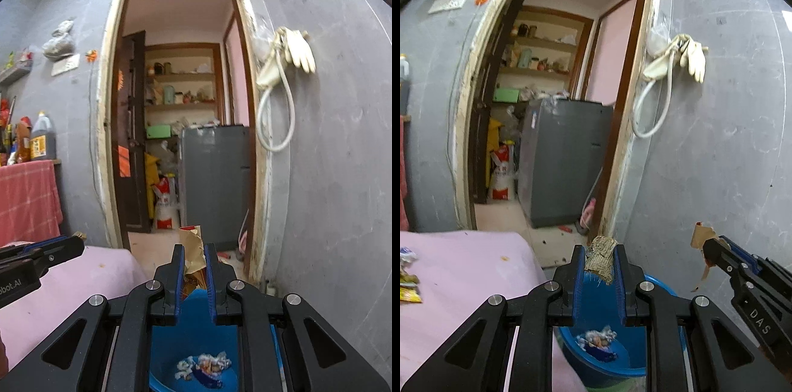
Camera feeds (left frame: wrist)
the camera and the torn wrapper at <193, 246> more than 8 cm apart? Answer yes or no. yes
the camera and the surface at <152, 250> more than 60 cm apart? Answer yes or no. yes
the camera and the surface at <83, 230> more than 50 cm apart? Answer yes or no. yes
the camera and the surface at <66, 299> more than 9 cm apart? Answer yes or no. yes
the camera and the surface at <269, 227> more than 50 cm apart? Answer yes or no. yes
